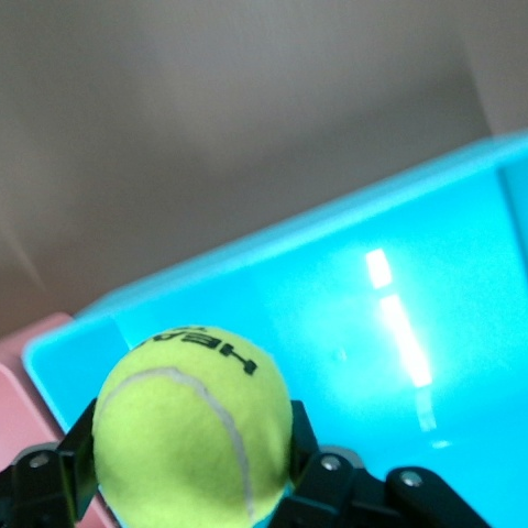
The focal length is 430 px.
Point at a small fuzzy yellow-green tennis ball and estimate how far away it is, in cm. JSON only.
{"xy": [193, 415], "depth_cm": 12.2}
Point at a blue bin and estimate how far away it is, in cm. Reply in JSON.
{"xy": [413, 305], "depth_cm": 31.4}
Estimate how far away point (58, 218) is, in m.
0.309
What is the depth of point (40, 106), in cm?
28.9
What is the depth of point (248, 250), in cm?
26.0
